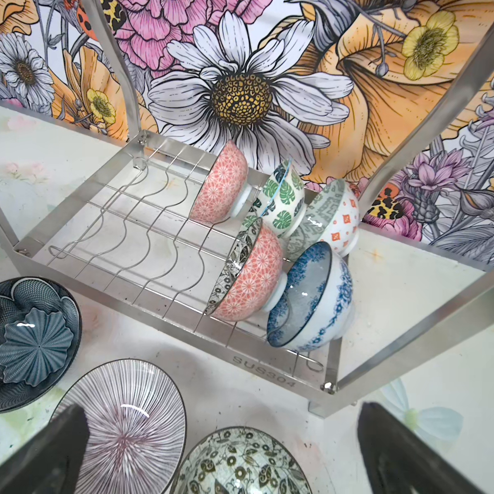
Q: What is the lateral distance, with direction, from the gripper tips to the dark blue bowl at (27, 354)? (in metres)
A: Left: 0.200m.
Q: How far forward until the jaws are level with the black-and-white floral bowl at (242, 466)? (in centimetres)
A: 7.5cm.
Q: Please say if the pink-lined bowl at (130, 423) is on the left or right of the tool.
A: Left.
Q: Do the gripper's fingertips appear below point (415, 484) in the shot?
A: No.
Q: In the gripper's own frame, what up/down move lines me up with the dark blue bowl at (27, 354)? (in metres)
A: Down: 0.123m.
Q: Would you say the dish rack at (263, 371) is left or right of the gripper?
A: Right.
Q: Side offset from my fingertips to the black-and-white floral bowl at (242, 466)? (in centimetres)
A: Right: 1.9cm.
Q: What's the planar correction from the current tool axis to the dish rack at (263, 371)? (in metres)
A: Right: 0.042m, then down: 0.128m.
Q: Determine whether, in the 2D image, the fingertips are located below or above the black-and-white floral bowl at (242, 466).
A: Above.
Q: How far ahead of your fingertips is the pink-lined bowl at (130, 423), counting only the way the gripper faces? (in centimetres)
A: 11.6cm.
